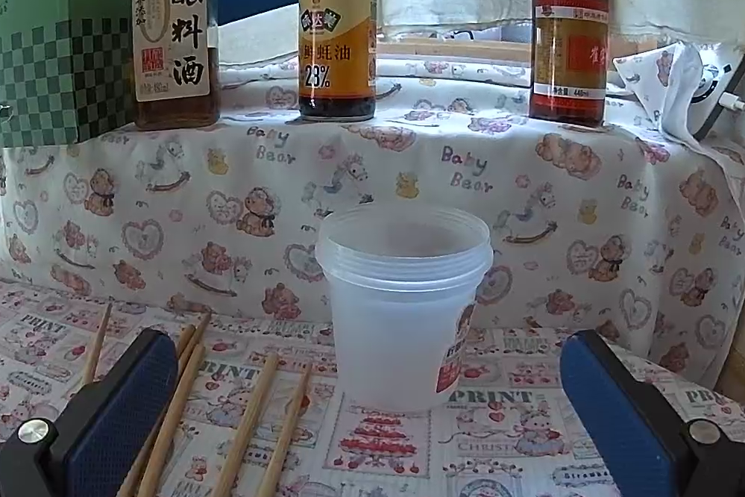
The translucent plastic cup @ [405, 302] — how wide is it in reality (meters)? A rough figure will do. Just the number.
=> 0.08
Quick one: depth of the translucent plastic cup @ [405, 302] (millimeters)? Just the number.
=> 217
